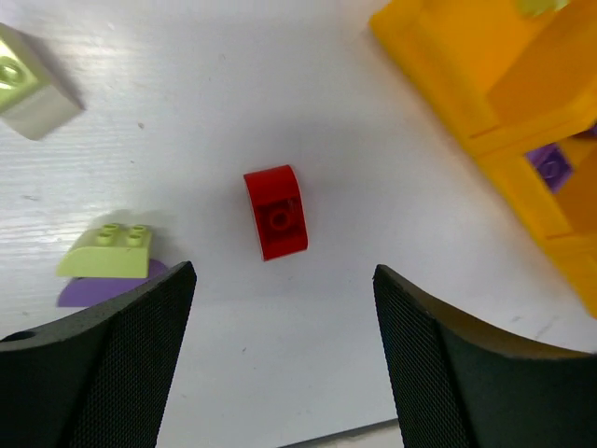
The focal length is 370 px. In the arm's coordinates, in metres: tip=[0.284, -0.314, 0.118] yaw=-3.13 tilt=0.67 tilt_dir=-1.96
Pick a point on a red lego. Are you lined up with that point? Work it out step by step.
Red lego: pixel (274, 193)
Where the gripper would land if lowered straight down: (242, 210)
Error right in the picture ≈ 0.017 m
Error up in the picture ≈ 0.015 m
Picture right, in the arm's axes = (cos(yaw), sin(yaw)) = (cos(-3.13), sin(-3.13)) = (-1.000, -0.012)
Picture up, in the arm's axes = (-sin(yaw), cos(yaw)) = (0.012, -1.000)
Move = error right · picture right + error up · picture up = 0.017 · (-1.000, -0.012) + 0.015 · (0.012, -1.000) = (-0.017, -0.015) m
Target = tip + move = (0.284, -0.314) + (-0.017, -0.015) = (0.267, -0.329) m
Distance to move = √((-0.017)² + (-0.015)²) = 0.023 m
Lined up (within 0.02 m)? 0.023 ≥ 0.02, so no
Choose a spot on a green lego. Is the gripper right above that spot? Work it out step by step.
Green lego: pixel (113, 251)
Where the gripper would land if lowered straight down: (242, 210)
Error right in the picture ≈ -0.078 m
Error up in the picture ≈ -0.012 m
Picture right, in the arm's axes = (cos(yaw), sin(yaw)) = (cos(-3.13), sin(-3.13)) = (-1.000, -0.012)
Picture up, in the arm's axes = (-sin(yaw), cos(yaw)) = (0.012, -1.000)
Move = error right · picture right + error up · picture up = -0.078 · (-1.000, -0.012) + (-0.012) · (0.012, -1.000) = (0.078, 0.013) m
Target = tip + move = (0.284, -0.314) + (0.078, 0.013) = (0.362, -0.301) m
Distance to move = √(0.078² + 0.013²) = 0.079 m
Lined up (within 0.02 m)? 0.079 ≥ 0.02, so no
